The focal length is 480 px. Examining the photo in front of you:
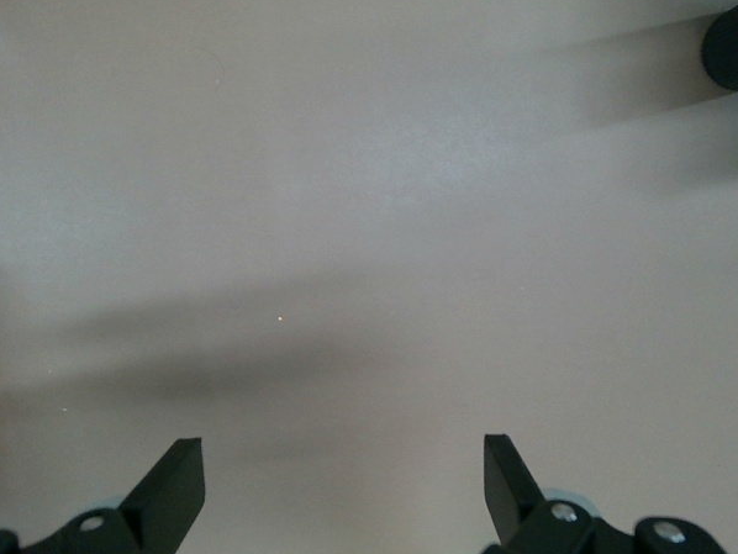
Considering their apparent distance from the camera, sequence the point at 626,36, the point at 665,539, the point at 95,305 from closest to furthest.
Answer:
the point at 665,539
the point at 626,36
the point at 95,305

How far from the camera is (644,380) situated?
62.0 cm

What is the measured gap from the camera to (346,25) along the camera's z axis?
0.562 m

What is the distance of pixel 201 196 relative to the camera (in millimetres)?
595

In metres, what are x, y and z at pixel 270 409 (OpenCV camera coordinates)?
(-0.129, 0.174, 0.634)

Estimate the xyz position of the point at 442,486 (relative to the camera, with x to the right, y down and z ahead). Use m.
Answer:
(0.099, 0.284, 0.646)

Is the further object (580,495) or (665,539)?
(580,495)

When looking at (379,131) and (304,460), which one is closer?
(379,131)

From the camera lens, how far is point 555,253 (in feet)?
1.959

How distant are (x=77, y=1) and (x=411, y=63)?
0.403 m

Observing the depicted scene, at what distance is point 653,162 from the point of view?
57.8 cm

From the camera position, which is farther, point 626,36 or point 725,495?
point 725,495

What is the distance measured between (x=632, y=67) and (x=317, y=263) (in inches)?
17.74

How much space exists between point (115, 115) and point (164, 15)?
133 mm

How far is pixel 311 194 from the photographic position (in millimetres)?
592

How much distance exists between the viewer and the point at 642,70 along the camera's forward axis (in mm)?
563

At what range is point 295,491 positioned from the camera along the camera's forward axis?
65.1 centimetres

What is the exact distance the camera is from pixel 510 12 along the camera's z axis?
0.556m

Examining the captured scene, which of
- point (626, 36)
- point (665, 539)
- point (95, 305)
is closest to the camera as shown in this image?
point (665, 539)

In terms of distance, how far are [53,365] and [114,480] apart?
17.5 centimetres

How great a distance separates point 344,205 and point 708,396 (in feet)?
1.773

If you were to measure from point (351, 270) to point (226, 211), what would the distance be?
0.172m

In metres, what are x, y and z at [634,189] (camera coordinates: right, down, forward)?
(0.330, -0.109, 0.583)
